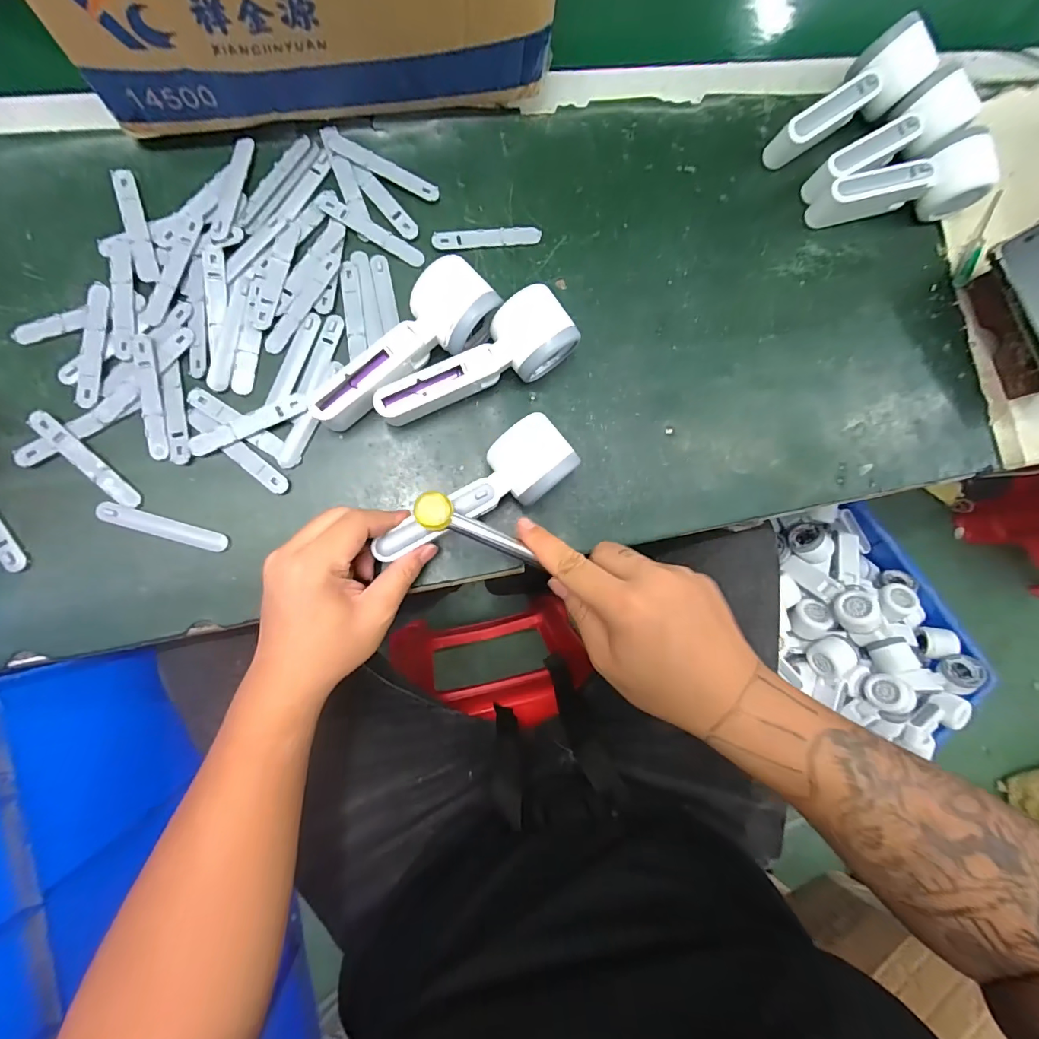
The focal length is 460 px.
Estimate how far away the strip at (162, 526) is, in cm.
34.2
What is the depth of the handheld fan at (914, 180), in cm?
43.0
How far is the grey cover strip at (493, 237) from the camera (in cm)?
40.0
